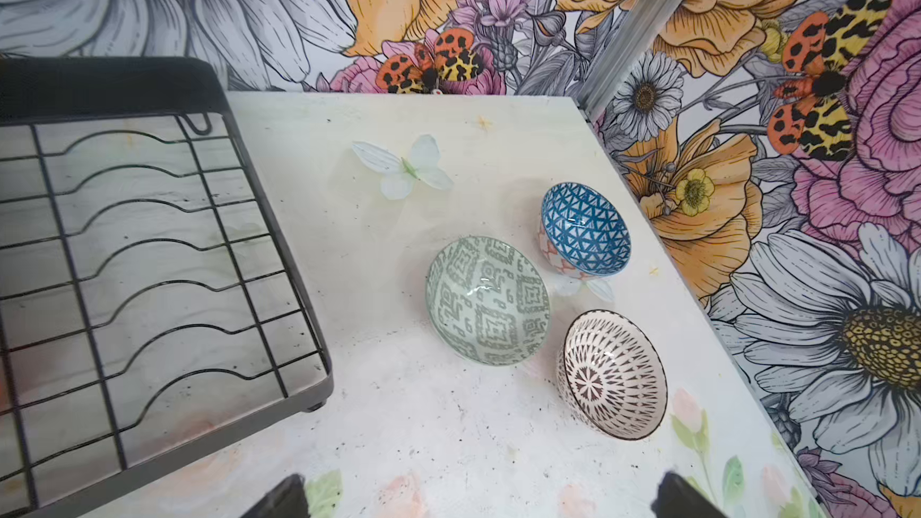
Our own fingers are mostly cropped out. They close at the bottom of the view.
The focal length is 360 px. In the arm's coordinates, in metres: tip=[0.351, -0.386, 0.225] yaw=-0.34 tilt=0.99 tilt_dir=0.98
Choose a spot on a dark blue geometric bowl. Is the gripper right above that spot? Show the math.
Dark blue geometric bowl: at (587, 231)
Where the gripper would land: (389, 493)
Error right in the image ≈ 0.213 m
Error up in the image ≈ 0.277 m
Image right, in the arm's axes = (cos(yaw), sin(yaw)) = (cos(-0.34), sin(-0.34)) = (0.943, -0.333)
Image up, in the arm's axes = (-sin(yaw), cos(yaw)) = (0.333, 0.943)
Move = error right × image right + error up × image up = 0.213 × (0.943, -0.333) + 0.277 × (0.333, 0.943) = (0.293, 0.190) m
Target = tip + move = (0.351, -0.386) + (0.293, 0.190) = (0.644, -0.196) m
Length of the move = √(0.293² + 0.190²) = 0.349 m
Lined up (within 0.02 m)? 0.349 ≥ 0.02, so no
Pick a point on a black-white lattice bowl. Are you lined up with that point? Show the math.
Black-white lattice bowl: at (611, 377)
Where the gripper would land: (389, 493)
Error right in the image ≈ 0.220 m
Error up in the image ≈ 0.102 m
Image right, in the arm's axes = (cos(yaw), sin(yaw)) = (cos(-0.34), sin(-0.34)) = (0.943, -0.333)
Image up, in the arm's axes = (-sin(yaw), cos(yaw)) = (0.333, 0.943)
Move = error right × image right + error up × image up = 0.220 × (0.943, -0.333) + 0.102 × (0.333, 0.943) = (0.241, 0.023) m
Target = tip + move = (0.351, -0.386) + (0.241, 0.023) = (0.592, -0.363) m
Length of the move = √(0.241² + 0.023²) = 0.242 m
Lined up (within 0.02 m)? 0.242 ≥ 0.02, so no
